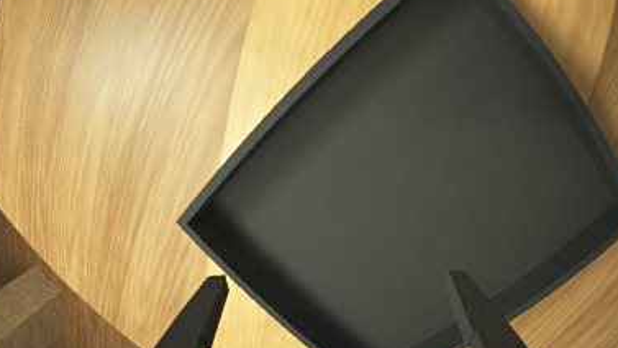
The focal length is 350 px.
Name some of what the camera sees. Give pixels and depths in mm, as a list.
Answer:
- tray [415,181]: 218 mm

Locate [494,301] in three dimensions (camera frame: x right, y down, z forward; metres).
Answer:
(0.138, 0.095, 0.221)

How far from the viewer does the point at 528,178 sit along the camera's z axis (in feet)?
0.643

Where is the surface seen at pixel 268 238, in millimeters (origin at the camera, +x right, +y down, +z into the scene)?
(-31, 49, 258)

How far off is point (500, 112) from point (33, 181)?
483 mm

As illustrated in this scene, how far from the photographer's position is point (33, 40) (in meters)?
0.279

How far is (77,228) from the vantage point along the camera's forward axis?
328 mm

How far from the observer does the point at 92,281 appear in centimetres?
34.8

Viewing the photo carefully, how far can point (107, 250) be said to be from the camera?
0.322 metres

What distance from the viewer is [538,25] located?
0.560ft

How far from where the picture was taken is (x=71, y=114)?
286mm

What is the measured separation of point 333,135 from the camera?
0.223 meters

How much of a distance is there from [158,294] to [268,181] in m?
0.187
